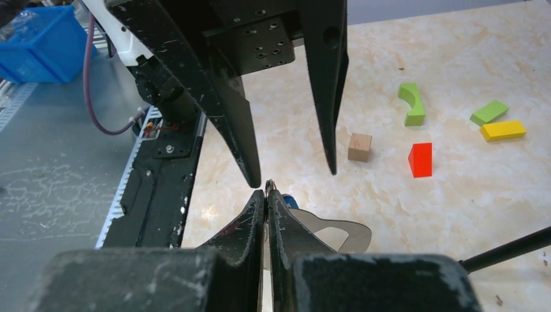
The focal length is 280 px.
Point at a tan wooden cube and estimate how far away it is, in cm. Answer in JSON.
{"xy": [359, 147], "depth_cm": 40.9}
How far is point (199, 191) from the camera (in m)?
0.45
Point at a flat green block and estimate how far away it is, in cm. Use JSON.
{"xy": [490, 112], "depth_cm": 42.9}
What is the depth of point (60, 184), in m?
0.49
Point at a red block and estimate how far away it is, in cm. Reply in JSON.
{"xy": [421, 160], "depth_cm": 39.4}
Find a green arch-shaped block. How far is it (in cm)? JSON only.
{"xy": [411, 104], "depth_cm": 47.0}
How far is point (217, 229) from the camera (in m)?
0.40
